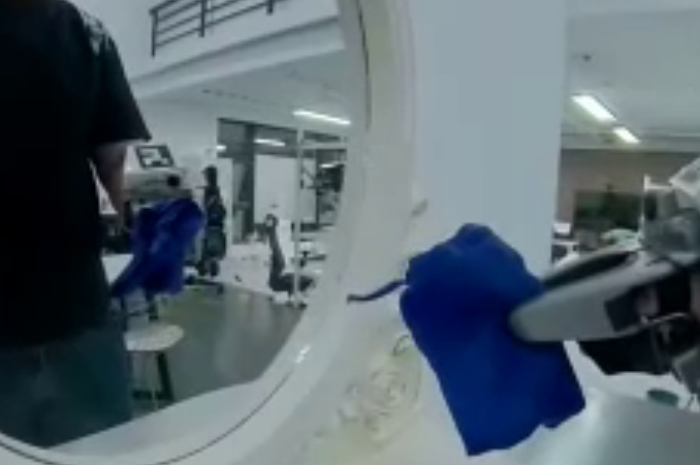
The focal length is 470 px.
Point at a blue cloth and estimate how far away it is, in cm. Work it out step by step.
Position in the image: (503, 385)
Edges: (443, 244), (532, 428)
Apparent size = sqrt((532 - 443)**2 + (428 - 244)**2) = 204 px
Physical size ~ 13.4 cm
Depth = focal length * physical size / apparent size = 470 * 13.4 / 204 = 30.9 cm
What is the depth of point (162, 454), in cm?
36.8
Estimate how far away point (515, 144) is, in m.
0.844
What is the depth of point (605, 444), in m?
2.292
